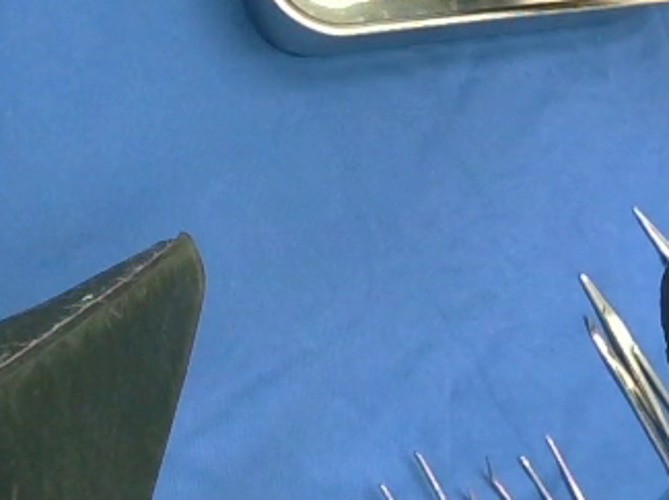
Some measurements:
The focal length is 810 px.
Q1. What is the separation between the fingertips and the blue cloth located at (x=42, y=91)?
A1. The separation between the fingertips and the blue cloth located at (x=42, y=91) measures 20.9 cm.

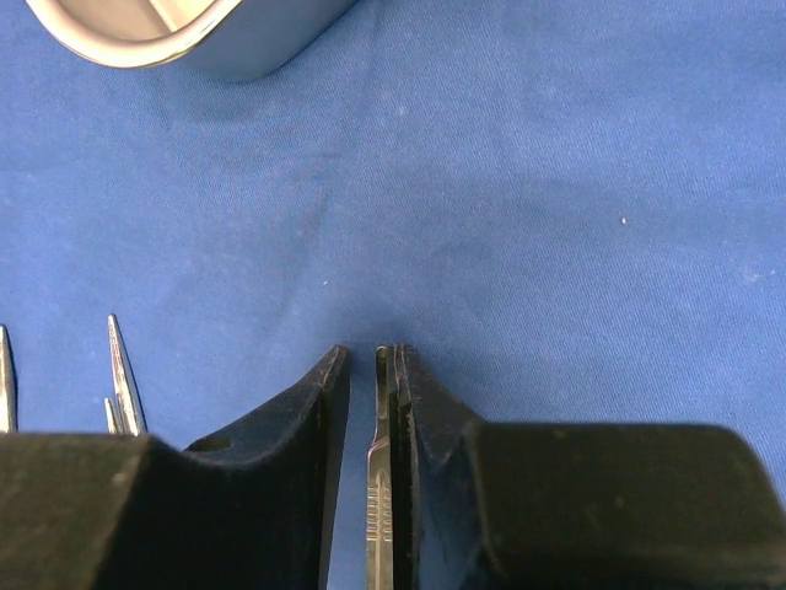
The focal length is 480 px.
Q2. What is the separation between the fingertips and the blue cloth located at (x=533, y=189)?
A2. The separation between the fingertips and the blue cloth located at (x=533, y=189) measures 6.8 cm.

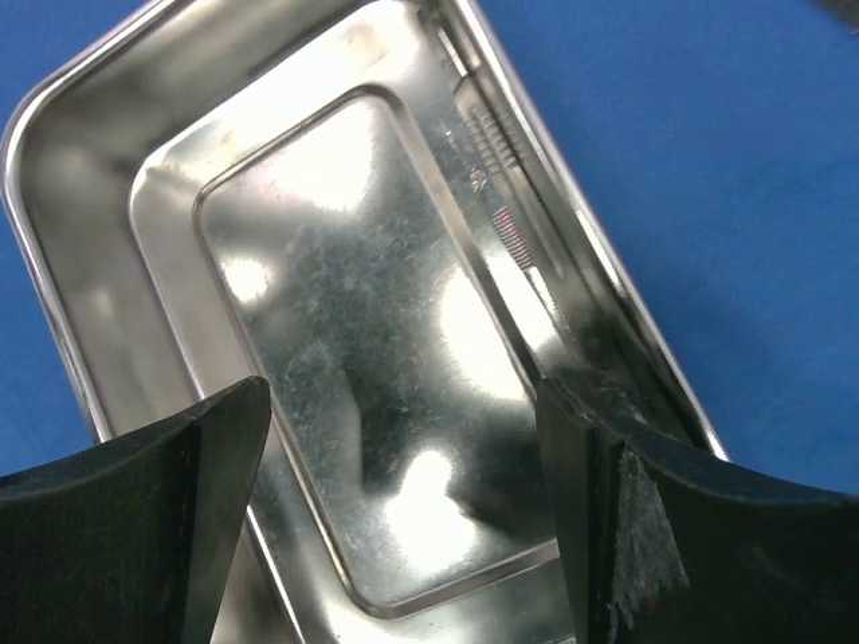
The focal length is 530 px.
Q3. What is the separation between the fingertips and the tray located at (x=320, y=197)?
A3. The separation between the fingertips and the tray located at (x=320, y=197) measures 8.2 cm.

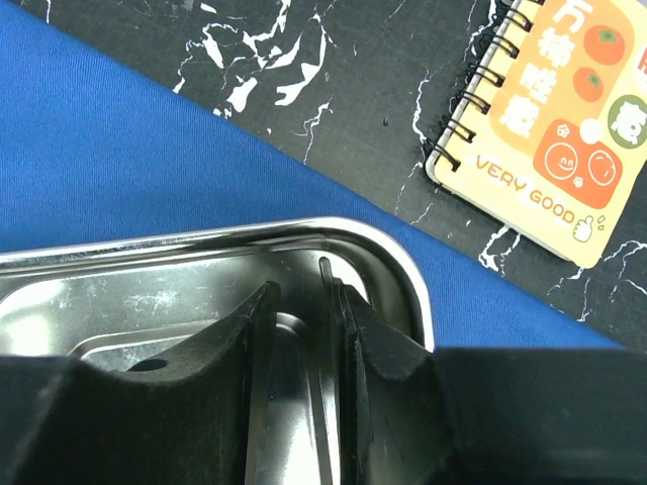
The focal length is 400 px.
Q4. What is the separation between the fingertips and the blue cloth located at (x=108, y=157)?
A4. The separation between the fingertips and the blue cloth located at (x=108, y=157) measures 8.7 cm.

